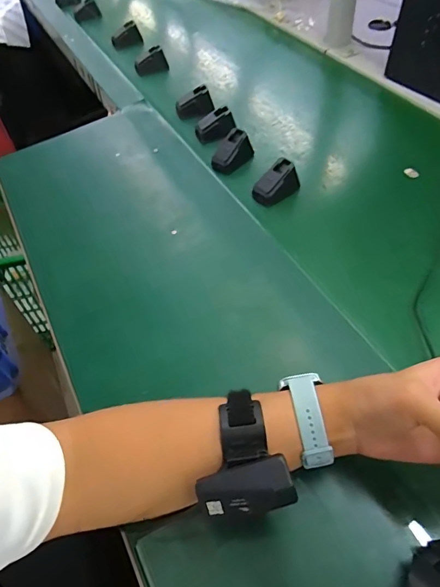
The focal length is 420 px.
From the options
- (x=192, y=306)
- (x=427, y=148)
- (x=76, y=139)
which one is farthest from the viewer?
(x=427, y=148)

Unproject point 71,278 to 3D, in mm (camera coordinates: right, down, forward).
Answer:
(-194, -20, 549)

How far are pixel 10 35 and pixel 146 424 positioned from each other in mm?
1499

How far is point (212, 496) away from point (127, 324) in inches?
9.57

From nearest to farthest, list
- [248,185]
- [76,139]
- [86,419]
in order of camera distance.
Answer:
[86,419] → [248,185] → [76,139]

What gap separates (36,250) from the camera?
58.8cm

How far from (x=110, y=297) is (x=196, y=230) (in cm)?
14.3

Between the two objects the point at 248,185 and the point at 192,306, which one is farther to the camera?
the point at 248,185

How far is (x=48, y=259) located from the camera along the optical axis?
0.57 metres

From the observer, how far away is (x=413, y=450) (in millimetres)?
325

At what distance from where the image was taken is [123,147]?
0.71 meters

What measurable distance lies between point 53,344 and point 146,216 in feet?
2.95

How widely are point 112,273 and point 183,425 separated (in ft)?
0.87

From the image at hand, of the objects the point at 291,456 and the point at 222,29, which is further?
the point at 222,29

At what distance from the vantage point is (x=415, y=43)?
2.602 feet

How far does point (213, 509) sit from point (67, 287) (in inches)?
13.46

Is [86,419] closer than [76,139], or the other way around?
[86,419]

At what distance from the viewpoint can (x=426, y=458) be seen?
0.32 metres

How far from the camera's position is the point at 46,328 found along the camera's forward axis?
1.28m

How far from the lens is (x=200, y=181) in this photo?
1.990ft

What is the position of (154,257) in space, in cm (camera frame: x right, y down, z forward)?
(-8.5, -4.6, 54.5)

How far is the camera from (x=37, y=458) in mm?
298

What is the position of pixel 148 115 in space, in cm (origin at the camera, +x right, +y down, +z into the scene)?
(-12.7, -31.4, 74.2)
